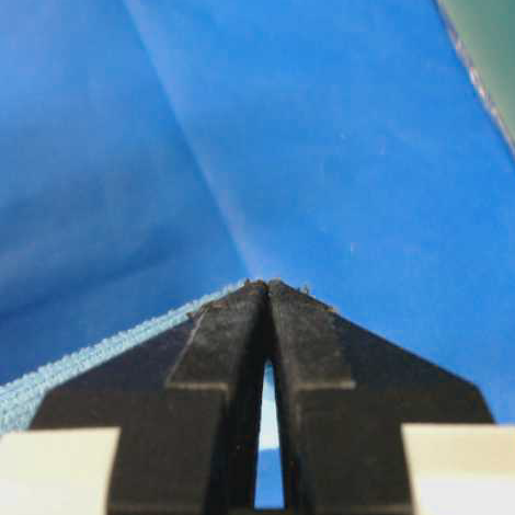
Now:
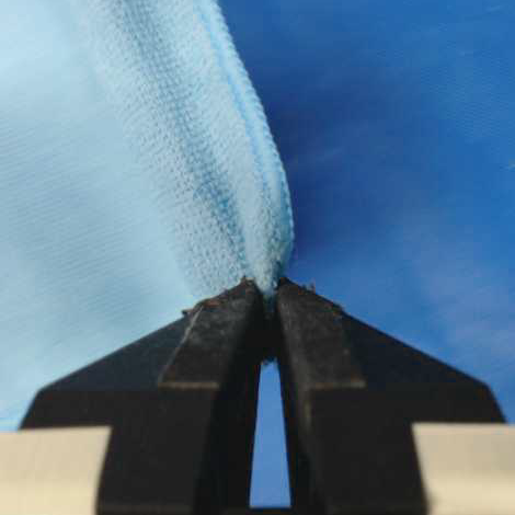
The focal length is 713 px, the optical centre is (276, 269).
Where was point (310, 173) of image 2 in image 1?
[169, 256]
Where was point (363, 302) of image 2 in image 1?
hidden
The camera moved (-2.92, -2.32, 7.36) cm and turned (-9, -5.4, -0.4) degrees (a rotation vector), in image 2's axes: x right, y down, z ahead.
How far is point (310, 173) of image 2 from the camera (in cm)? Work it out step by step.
In image 1: (169, 256)
Lens distortion: small
Without the rotation = (169, 256) rotated by (9, 5.4, 0.4) degrees = (236, 143)
Shift in x = 236 - 310 = -74 px
Pixels from centre = 236 - 276 = -40 px
Depth = (focal length * move right - pixels from centre * move ahead) / shift = (713 * (-2.92) - (-40) * 7.36) / (-74) = (-2081.96 - (-294.4)) / (-74) = -1787.56 / (-74) = 24.2 cm
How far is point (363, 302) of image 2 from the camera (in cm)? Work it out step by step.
In image 1: hidden, so can't triangulate
Depth ~ 23.8 cm
